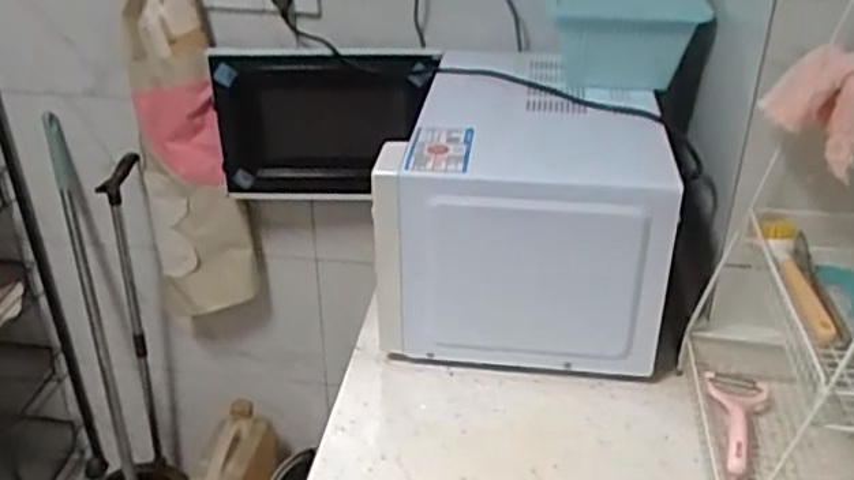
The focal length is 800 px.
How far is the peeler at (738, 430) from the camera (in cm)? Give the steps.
Edges: (712, 371), (739, 477)
Actual size ≈ 11.6 cm
Apparent size = sqrt((739 - 712)^2 + (477 - 371)^2) = 109 px
Depth = focal length * actual size / apparent size = 800 * 11.6 / 109 = 85.1 cm
